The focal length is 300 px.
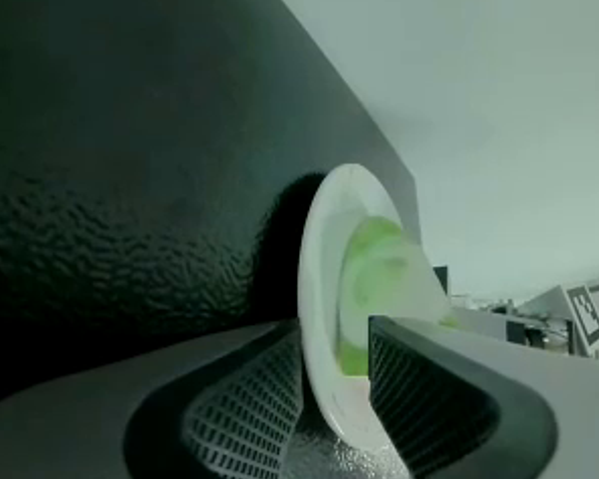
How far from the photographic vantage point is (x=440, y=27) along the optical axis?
0.20m

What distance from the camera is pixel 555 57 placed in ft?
0.66

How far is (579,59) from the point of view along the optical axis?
0.645 feet

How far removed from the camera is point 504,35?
0.19 meters

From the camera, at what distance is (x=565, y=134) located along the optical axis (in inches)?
12.13

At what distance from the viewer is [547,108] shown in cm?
26.8

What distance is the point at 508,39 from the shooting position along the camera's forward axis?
19.6cm

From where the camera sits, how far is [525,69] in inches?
8.83

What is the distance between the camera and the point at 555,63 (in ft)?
0.69
